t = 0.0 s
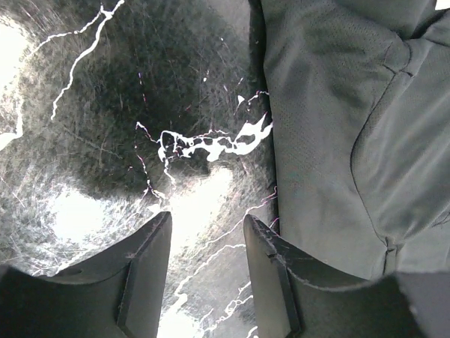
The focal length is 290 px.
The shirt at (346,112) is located 11 cm from the end effector's fingertips.
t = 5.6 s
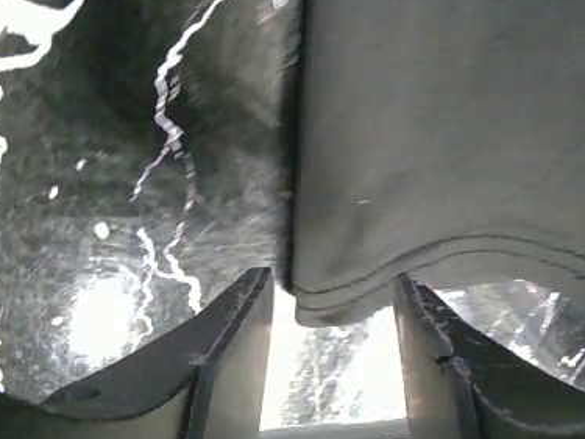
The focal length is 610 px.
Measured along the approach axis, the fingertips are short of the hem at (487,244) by 4 cm.
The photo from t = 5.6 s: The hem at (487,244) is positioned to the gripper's right.
